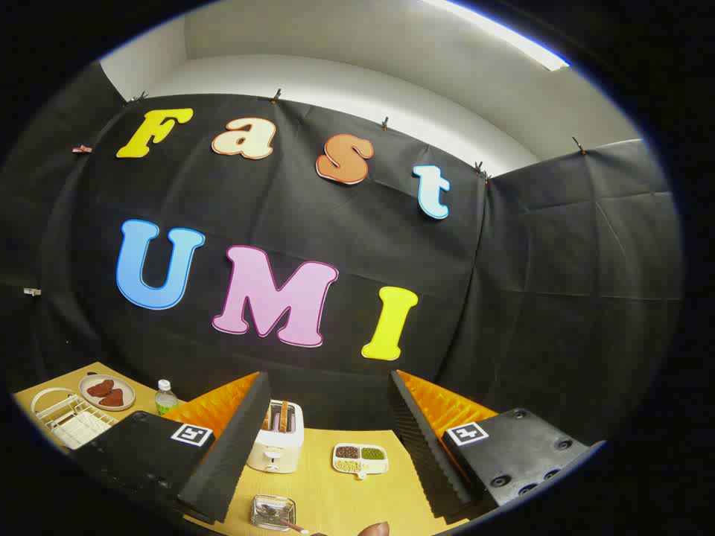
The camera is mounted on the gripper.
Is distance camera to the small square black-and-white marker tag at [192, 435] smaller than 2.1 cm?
no
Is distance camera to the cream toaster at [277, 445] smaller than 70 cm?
yes
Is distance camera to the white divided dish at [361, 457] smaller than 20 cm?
no
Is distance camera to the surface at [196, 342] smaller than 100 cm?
yes
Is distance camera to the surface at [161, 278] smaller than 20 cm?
no
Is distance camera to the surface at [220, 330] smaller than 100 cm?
yes
